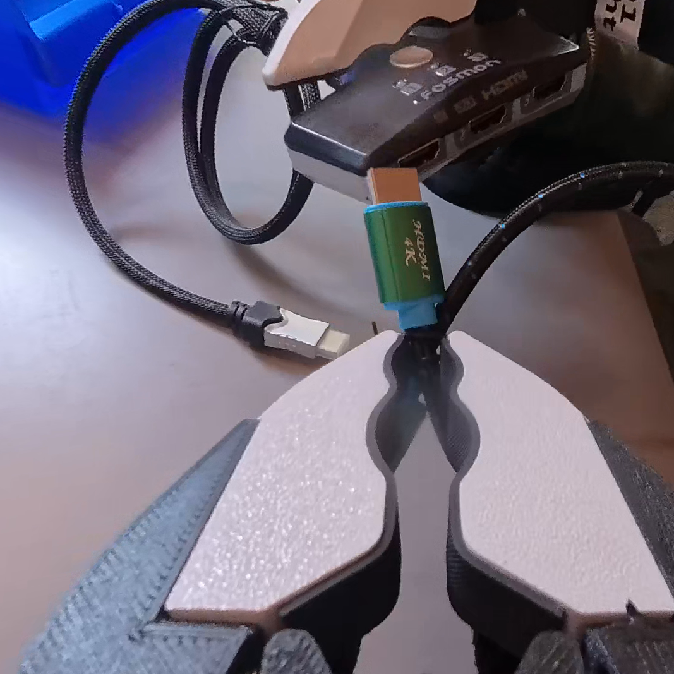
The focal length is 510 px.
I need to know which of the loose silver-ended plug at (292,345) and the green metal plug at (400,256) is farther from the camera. The loose silver-ended plug is further away.
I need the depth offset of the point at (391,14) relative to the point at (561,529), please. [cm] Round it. The point at (391,14) is 10 centimeters farther back.
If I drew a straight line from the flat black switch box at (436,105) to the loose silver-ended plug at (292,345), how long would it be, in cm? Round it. About 13 centimeters, straight-line.
